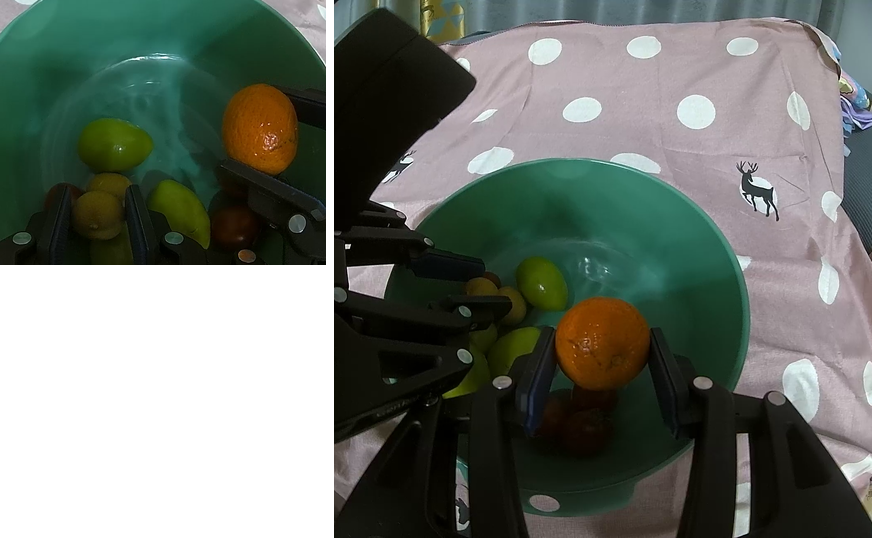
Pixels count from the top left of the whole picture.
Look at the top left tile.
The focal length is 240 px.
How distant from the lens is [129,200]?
0.346 feet

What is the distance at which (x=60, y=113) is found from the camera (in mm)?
156

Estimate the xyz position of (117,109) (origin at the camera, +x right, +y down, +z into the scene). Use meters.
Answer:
(-0.032, -0.016, 0.172)

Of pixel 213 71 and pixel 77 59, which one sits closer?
pixel 77 59

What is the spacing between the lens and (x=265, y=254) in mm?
131

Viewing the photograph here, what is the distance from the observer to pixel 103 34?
0.155m

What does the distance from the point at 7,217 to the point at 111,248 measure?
0.055 metres

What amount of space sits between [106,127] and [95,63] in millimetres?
56

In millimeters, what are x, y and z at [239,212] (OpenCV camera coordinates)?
(50, 48, 143)

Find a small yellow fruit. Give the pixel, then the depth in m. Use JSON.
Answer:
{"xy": [97, 215], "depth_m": 0.099}

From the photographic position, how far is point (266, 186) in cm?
9.1

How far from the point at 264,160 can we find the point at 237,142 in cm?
1.5

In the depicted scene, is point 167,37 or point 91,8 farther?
point 167,37

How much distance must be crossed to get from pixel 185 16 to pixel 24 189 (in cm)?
15.5

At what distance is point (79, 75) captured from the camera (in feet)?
0.534

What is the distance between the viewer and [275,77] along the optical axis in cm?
15.8

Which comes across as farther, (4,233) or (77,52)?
(77,52)

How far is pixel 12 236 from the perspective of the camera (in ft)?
0.219
